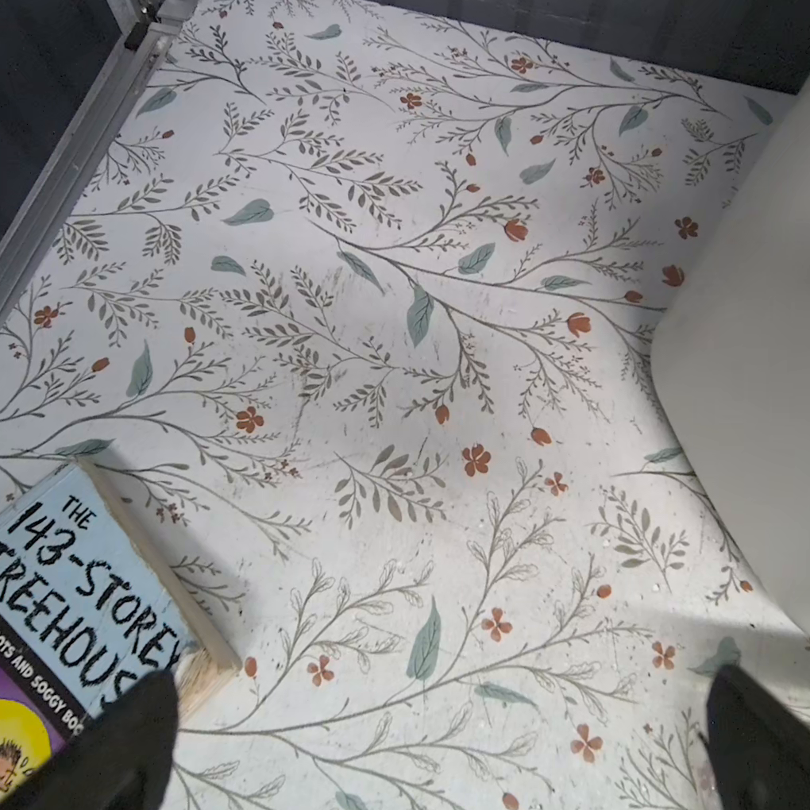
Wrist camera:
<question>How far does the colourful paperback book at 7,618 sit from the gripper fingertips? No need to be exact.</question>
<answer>approximately 24 centimeters</answer>
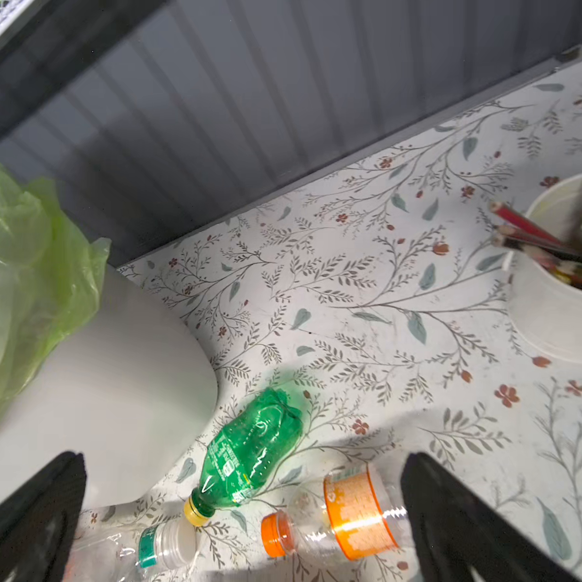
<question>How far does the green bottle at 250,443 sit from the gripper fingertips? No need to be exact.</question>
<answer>approximately 26 centimeters</answer>
